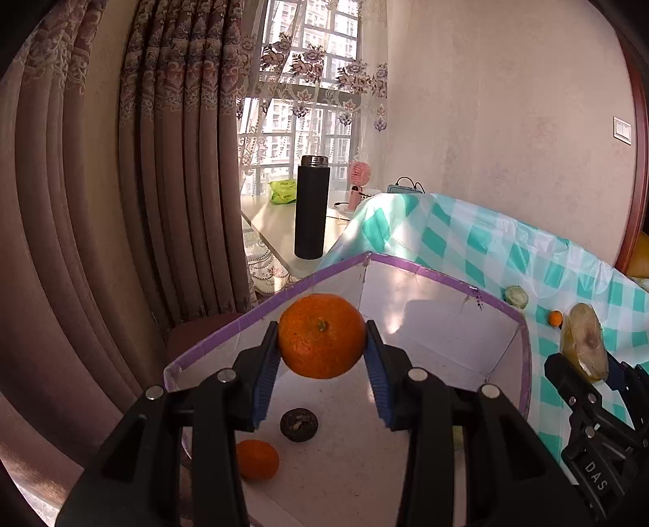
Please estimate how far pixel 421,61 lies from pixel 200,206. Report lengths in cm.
Approximately 105.8 centimeters.
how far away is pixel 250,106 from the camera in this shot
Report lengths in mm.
It's roughly 756 millimeters from the lens.
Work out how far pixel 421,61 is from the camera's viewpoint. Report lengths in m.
The depth is 0.748 meters.
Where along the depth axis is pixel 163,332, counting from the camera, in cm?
It's about 74.3 centimeters away.
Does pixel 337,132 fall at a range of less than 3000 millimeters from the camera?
Yes.
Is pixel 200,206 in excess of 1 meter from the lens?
No.
